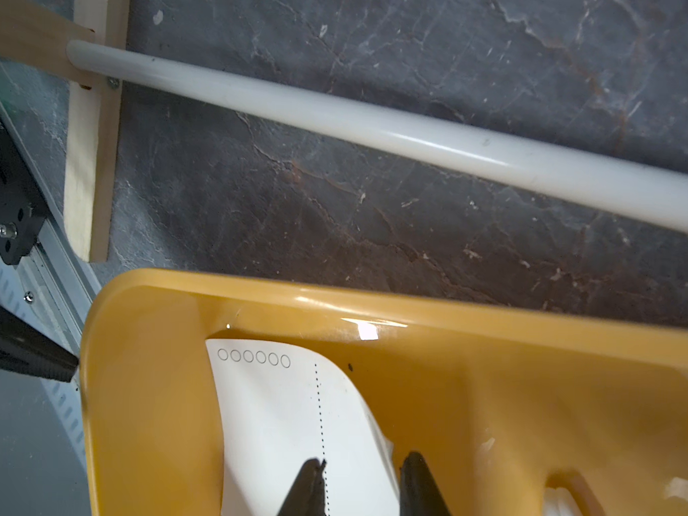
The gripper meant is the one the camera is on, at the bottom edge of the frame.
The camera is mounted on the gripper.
Input: The gripper needs to line up with the white rod; what side-to-side move does that take? Answer in centimetres.
Output: right: 3.4 cm
Input: Before grasping, in my camera's picture, do I need to go up or down to point straight at the white rod?
Output: up
Input: how far is the white rod in front of gripper along the direction its pointing
Answer in centimetres.
Output: about 5.1 cm
